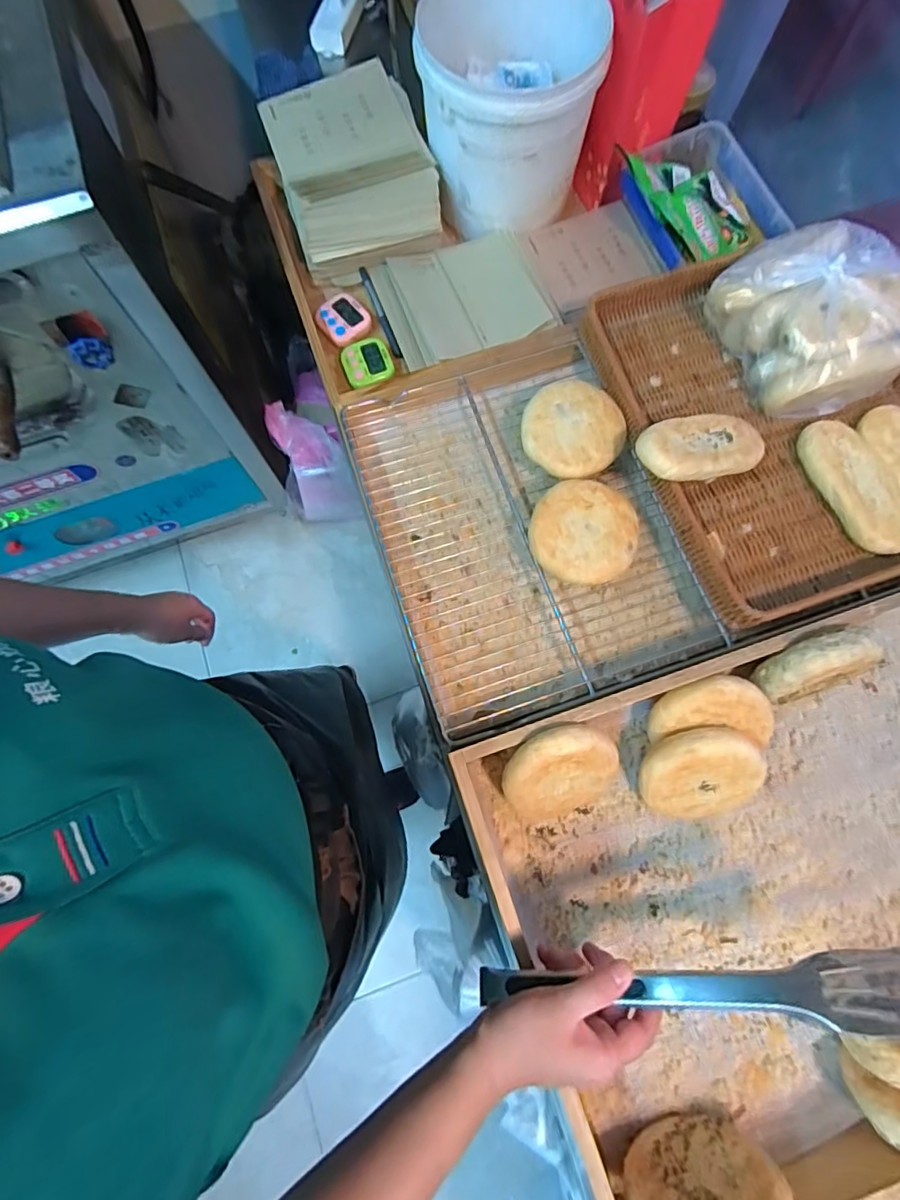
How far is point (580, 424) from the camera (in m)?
0.57
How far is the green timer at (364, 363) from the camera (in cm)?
67.7
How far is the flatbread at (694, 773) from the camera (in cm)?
50.3
